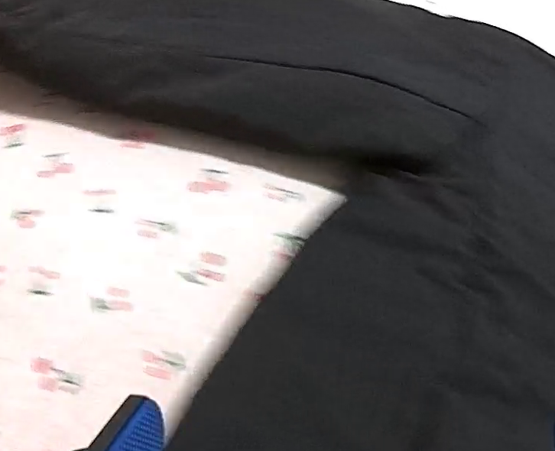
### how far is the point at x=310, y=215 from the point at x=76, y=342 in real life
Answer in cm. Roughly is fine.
Best guess: 11 centimeters.

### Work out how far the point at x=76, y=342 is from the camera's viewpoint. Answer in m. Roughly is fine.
Looks like 0.15 meters.

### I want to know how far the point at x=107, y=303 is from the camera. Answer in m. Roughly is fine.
It's roughly 0.16 meters from the lens.

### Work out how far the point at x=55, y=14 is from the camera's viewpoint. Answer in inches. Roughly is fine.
It's roughly 8 inches from the lens.

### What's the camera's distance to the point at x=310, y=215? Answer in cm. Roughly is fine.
Around 20 centimeters.

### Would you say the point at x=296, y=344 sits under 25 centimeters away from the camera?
Yes.

